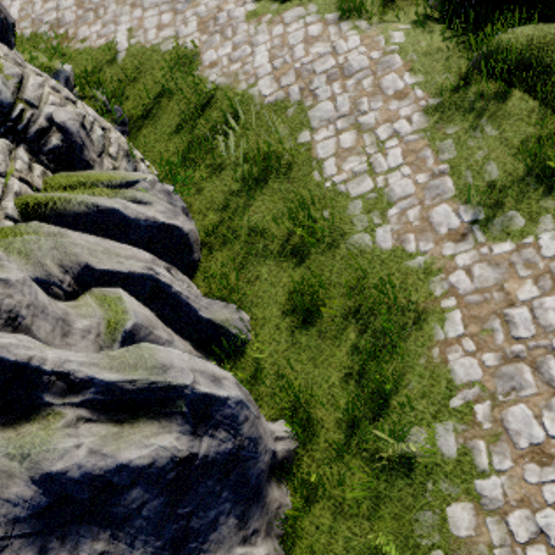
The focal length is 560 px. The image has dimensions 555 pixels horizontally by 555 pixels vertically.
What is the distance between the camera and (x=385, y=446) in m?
5.60

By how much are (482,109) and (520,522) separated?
5.31m

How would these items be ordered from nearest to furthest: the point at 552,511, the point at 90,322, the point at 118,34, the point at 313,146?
the point at 552,511
the point at 90,322
the point at 313,146
the point at 118,34

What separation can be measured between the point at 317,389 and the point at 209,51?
754 centimetres

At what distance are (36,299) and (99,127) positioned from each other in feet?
14.5

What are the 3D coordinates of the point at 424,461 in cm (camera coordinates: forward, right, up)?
(541, 147, -186)

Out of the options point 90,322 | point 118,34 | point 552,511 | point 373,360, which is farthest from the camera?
point 118,34

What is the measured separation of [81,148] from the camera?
8141mm

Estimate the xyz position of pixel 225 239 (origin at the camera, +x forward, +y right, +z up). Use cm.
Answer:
(826, -74, 46)

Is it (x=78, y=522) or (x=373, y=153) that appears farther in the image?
(x=373, y=153)

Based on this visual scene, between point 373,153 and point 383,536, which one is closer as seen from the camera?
point 383,536

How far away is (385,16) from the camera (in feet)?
33.9

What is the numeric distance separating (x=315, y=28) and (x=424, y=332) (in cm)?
630

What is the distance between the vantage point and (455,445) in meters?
5.42

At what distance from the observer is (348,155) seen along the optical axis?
839 centimetres

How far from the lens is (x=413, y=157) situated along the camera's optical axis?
788 centimetres

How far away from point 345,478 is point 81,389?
2.64m

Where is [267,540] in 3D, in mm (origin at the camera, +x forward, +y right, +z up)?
(5106, -96, -2569)

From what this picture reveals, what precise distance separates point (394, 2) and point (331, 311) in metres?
6.52

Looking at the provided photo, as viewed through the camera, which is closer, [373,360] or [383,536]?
[383,536]

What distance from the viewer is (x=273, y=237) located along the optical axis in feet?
25.7

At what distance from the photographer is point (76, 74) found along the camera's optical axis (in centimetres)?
1128

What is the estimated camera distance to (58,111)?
8.00 m
